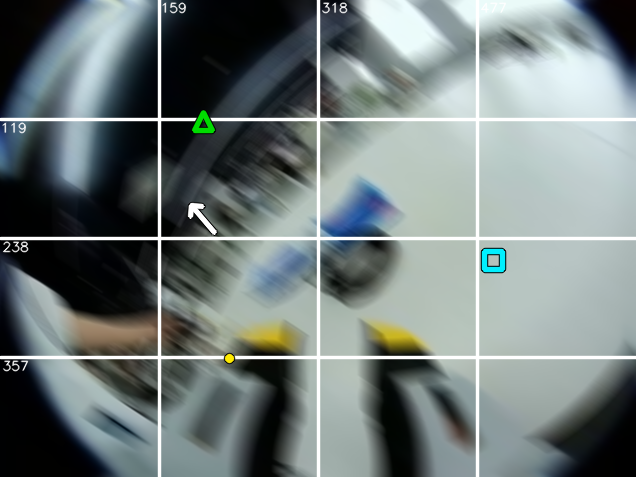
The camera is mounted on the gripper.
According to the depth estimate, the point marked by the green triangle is 293 centimeters from the camera.
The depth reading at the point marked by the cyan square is 14 centimeters.
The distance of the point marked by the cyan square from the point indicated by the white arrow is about 611 centimeters.
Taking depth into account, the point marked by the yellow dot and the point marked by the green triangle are 403 centimeters apart.
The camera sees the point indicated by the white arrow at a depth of 479 centimeters.
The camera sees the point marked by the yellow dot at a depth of 35 centimeters.
